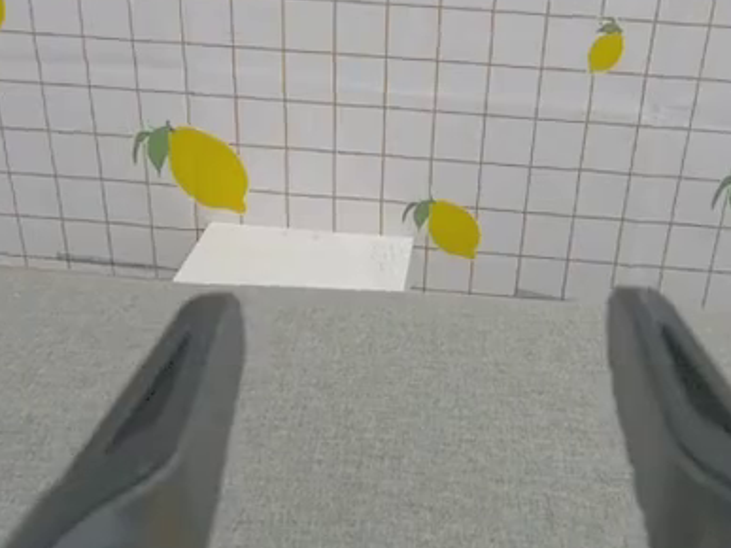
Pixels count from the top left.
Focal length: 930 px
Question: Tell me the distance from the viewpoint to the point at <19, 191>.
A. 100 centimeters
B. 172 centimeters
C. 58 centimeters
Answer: A

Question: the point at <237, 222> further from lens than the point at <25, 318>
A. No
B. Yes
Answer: B

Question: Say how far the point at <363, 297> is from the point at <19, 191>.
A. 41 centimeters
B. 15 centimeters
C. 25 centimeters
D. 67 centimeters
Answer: D

